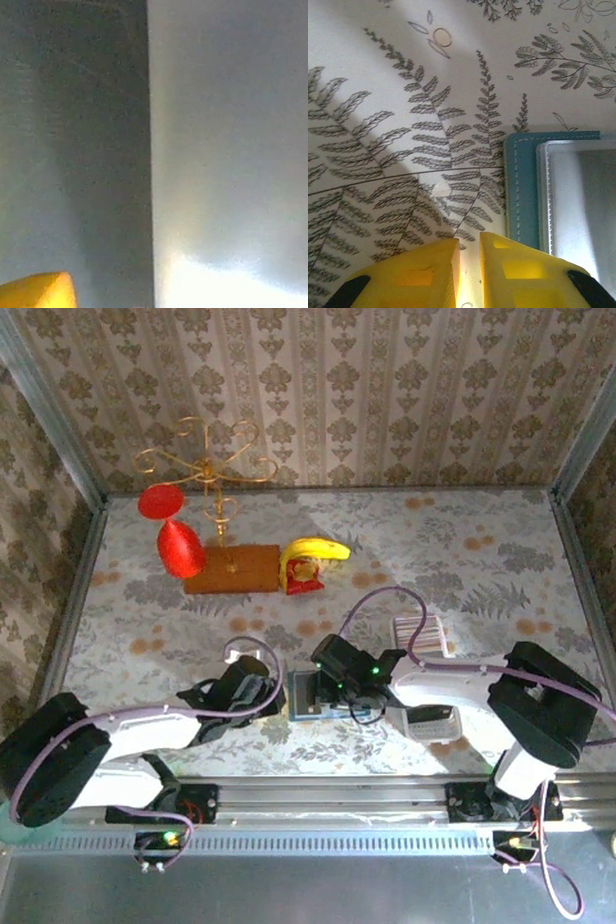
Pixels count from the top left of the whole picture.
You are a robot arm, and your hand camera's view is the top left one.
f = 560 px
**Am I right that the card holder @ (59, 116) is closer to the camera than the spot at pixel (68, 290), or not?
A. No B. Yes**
A. No

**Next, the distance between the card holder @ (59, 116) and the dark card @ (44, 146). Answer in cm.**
0.8 centimetres

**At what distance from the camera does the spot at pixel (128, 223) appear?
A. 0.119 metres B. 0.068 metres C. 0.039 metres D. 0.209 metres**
A. 0.119 metres

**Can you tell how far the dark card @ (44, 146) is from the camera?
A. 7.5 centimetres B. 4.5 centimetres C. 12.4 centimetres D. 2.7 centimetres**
C. 12.4 centimetres

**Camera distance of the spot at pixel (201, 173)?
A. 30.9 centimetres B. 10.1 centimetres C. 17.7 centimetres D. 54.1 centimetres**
B. 10.1 centimetres

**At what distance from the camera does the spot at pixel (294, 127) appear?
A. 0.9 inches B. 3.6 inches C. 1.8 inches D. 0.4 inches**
B. 3.6 inches

